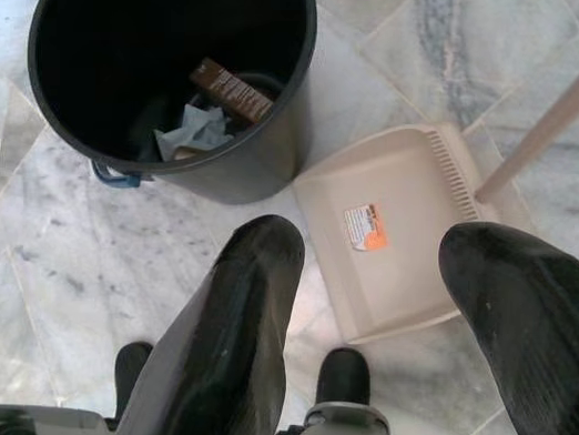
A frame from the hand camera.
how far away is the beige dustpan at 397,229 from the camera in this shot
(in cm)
64
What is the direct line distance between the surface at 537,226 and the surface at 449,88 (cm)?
25
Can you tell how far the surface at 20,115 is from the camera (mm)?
799
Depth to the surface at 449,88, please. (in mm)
681
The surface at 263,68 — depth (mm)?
667
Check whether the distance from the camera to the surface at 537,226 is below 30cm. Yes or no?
no
